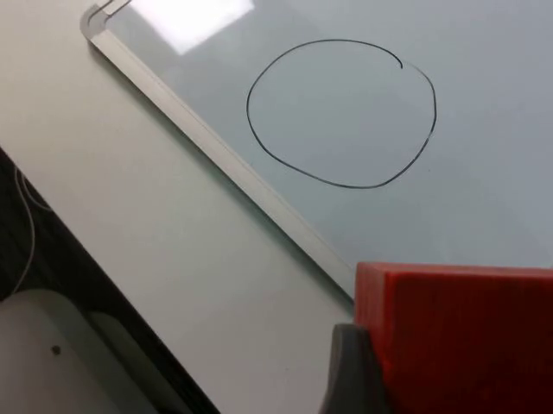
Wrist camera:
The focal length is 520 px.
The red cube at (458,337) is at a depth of 11.0 centimeters.
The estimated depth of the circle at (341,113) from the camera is 39.3 centimeters.
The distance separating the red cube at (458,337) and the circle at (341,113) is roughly 30.1 centimeters.
